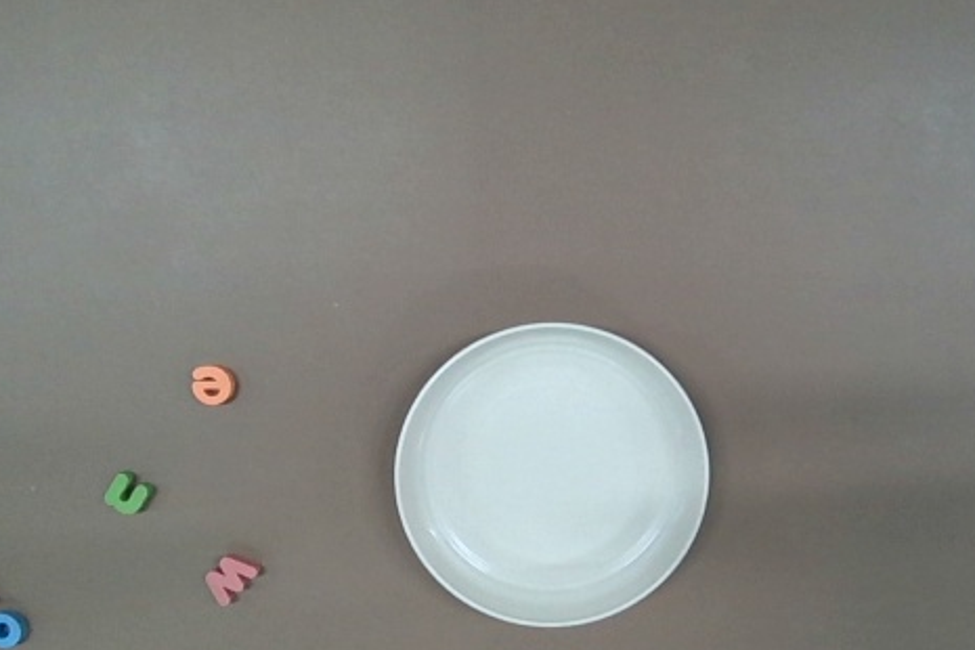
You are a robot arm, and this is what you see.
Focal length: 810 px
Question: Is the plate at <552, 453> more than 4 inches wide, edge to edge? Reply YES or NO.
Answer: YES.

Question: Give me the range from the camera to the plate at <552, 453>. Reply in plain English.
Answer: Estimated at 20.8 inches.

